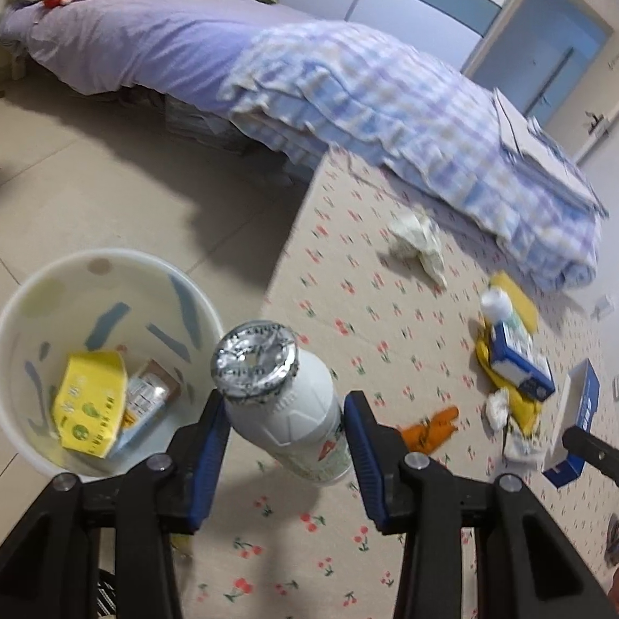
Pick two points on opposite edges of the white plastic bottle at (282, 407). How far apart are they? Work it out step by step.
Actual size: about 3.3 cm
Opposite edges: (248, 441), (325, 365)
Apparent size = sqrt((325 - 248)^2 + (441 - 365)^2) = 108 px
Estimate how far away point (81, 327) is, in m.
0.288
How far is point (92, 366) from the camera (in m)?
0.293
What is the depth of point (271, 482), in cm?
19.0
